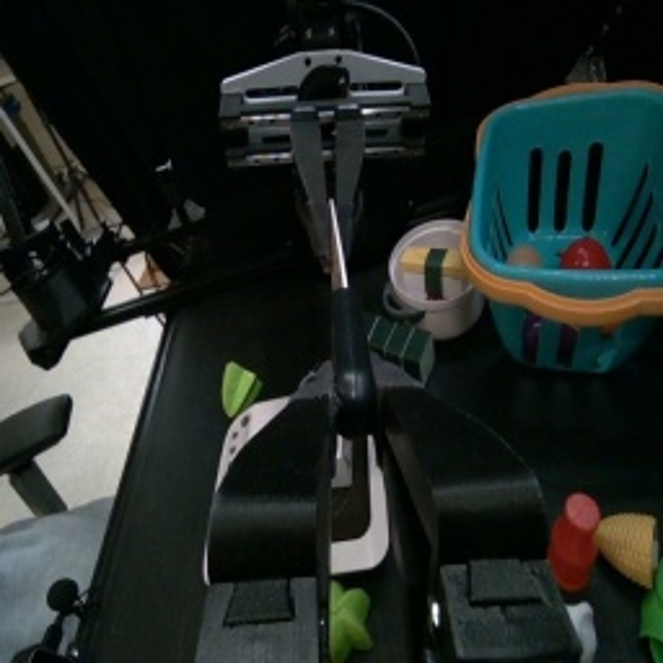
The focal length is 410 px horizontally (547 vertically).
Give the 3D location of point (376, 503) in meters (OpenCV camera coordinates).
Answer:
(0.041, 0.115, 0.366)

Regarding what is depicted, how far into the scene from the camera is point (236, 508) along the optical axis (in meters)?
0.073

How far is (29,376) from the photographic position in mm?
2192

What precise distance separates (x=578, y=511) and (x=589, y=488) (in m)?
0.088

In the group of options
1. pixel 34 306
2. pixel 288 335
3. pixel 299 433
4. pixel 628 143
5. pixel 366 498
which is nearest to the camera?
pixel 299 433

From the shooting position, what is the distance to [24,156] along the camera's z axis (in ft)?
8.747

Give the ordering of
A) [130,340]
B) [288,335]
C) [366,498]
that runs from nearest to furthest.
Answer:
[366,498] < [288,335] < [130,340]

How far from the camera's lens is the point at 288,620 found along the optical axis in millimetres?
68

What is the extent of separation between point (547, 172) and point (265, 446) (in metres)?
0.517

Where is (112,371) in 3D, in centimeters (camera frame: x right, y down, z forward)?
(-107.6, 14.1, 199.1)

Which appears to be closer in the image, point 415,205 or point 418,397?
point 418,397

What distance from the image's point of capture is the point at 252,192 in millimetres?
775

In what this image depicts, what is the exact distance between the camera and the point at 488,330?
475mm

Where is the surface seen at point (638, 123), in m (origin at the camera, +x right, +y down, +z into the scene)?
(0.326, -0.167, 0.427)

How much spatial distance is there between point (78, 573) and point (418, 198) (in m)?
0.644

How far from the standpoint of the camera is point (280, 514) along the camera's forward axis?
7.3 cm

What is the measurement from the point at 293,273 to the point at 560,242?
376 millimetres

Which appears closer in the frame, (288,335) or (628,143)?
(628,143)

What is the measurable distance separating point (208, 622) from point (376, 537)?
12.02 inches

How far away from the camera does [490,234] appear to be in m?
0.434

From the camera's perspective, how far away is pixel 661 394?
37.7cm

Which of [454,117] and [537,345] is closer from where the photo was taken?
[537,345]

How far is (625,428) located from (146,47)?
746mm
